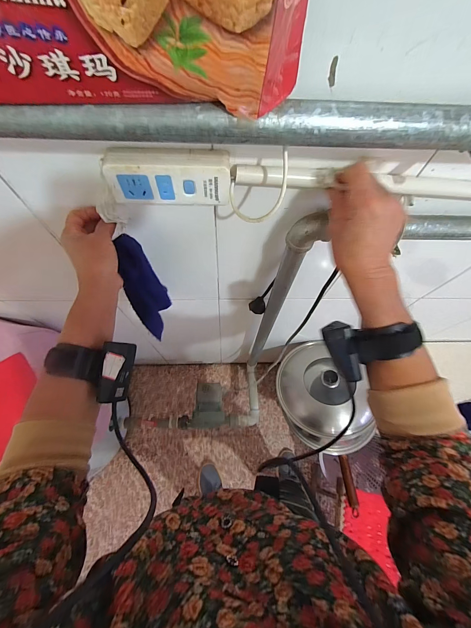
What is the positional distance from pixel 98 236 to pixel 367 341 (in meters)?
0.344

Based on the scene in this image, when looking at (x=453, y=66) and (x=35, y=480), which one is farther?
(x=453, y=66)

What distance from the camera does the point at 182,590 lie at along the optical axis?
0.189 meters

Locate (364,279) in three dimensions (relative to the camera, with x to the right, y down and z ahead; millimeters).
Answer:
(139, -37, 291)

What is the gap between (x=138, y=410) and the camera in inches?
47.07

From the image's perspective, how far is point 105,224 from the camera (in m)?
0.352

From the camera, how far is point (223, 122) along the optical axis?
0.216 meters

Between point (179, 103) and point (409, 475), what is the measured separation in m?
0.378

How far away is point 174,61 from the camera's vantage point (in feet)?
0.564

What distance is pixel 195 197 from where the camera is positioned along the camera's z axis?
0.319 metres

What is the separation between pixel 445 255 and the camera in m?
1.071

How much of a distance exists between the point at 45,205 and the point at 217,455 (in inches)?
43.61

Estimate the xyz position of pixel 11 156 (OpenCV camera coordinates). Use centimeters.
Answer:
(-25.6, -17.9, 30.8)

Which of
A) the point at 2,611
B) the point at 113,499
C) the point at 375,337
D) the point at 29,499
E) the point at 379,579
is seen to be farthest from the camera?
the point at 113,499

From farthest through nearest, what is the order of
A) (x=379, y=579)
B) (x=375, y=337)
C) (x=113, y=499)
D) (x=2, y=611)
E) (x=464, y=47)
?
(x=113, y=499) > (x=464, y=47) > (x=375, y=337) > (x=379, y=579) > (x=2, y=611)

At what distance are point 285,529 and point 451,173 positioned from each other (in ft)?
1.455

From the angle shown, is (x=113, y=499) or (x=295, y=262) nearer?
(x=295, y=262)

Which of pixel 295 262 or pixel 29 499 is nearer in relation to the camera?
pixel 29 499

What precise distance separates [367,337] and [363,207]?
0.137 metres

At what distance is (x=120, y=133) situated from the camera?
0.723 feet

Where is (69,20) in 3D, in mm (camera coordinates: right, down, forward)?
(-94, -166, 152)

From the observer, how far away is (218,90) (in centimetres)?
19.3

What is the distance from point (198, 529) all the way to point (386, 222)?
349mm
